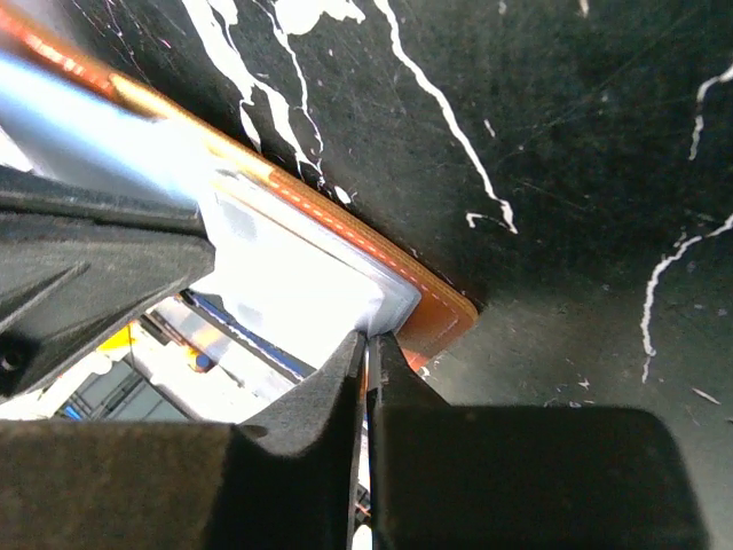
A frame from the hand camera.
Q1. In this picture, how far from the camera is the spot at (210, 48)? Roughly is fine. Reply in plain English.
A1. In camera coordinates, the spot at (210, 48) has a depth of 101 millimetres.

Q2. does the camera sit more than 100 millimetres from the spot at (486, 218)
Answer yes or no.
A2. no

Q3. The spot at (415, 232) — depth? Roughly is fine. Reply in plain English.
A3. The estimated depth of the spot at (415, 232) from the camera is 103 millimetres.

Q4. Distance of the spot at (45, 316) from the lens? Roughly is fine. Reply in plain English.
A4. Relative to the camera, the spot at (45, 316) sits at a depth of 154 millimetres.

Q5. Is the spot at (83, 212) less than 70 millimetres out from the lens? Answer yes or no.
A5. no

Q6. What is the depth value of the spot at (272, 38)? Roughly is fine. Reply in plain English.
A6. The spot at (272, 38) appears at a camera distance of 86 millimetres.

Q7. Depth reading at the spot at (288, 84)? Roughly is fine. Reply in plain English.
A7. The spot at (288, 84) sits 92 millimetres from the camera.

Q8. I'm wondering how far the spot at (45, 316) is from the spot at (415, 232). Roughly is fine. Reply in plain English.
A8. Between the spot at (415, 232) and the spot at (45, 316), the distance is 120 millimetres.

